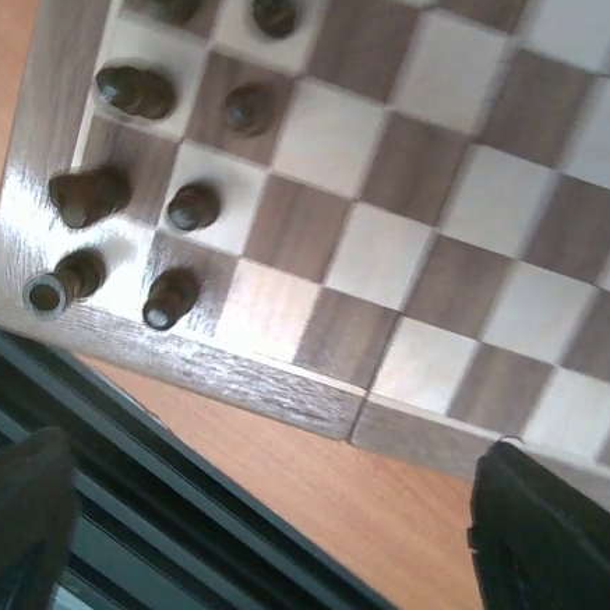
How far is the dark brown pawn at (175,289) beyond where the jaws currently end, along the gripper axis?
8.7 centimeters
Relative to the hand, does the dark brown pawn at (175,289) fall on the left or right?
Left
